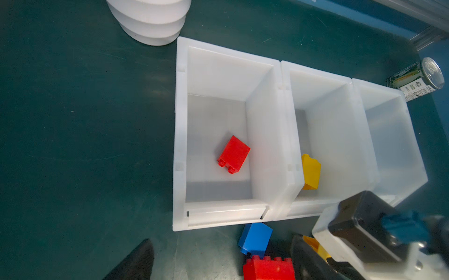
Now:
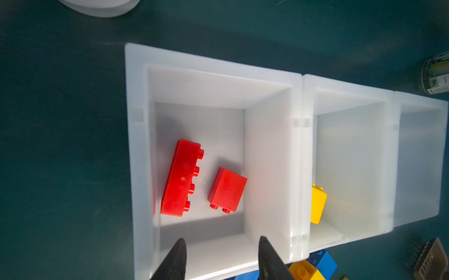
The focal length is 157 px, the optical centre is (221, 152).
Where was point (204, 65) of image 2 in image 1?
[218, 50]
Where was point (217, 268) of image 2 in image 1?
[230, 206]
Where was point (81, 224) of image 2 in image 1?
[124, 171]
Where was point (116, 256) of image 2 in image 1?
[145, 202]
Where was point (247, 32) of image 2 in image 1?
hidden
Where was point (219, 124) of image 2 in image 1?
[227, 110]
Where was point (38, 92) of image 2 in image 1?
[112, 82]
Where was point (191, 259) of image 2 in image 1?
[207, 205]
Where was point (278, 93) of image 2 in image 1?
[266, 75]
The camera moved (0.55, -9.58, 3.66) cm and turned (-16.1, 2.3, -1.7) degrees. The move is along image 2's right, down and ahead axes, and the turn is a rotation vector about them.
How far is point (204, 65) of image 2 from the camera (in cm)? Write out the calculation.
Same point in image 1: (218, 50)
Lens distortion: small, but non-square pixels can throw off triangulation
Estimated depth ≈ 9.7 cm
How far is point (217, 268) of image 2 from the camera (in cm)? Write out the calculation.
Same point in image 1: (230, 206)
Lens distortion: small, but non-square pixels can throw off triangulation
Estimated depth ≈ 14.8 cm
